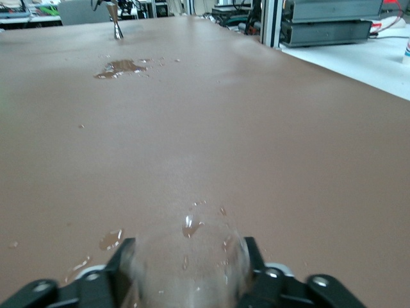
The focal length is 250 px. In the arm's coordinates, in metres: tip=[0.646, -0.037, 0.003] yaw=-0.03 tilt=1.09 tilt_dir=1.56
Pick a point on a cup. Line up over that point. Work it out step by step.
Cup: at (186, 260)
Spot straight below the gripper: (192, 259)
Offset right in the picture ≈ -0.004 m
Offset up in the picture ≈ 0.000 m
Picture right, in the arm's axes = (cos(yaw), sin(yaw)) = (cos(-0.03), sin(-0.03)) = (1.000, -0.030)
Picture up, in the arm's axes = (-sin(yaw), cos(yaw)) = (0.030, 1.000)
Move = offset right · picture right + offset up · picture up = -0.004 · (1.000, -0.030) + 0.000 · (0.030, 1.000) = (-0.004, 0.000) m
Target = tip + move = (0.646, -0.037) + (-0.004, 0.000) = (0.642, -0.037) m
Distance to move = √((-0.004)² + 0.000²) = 0.004 m
Lined up before the move (within 0.02 m)? 0.004 < 0.02, so yes
